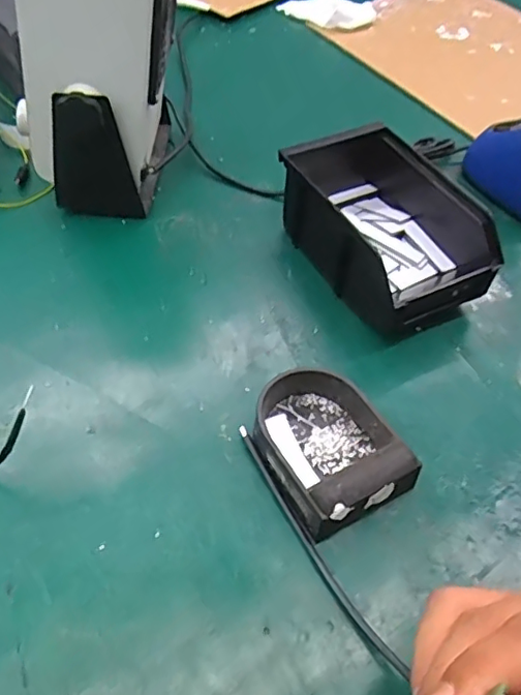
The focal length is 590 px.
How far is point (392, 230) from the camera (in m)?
0.45
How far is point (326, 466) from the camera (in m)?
0.36
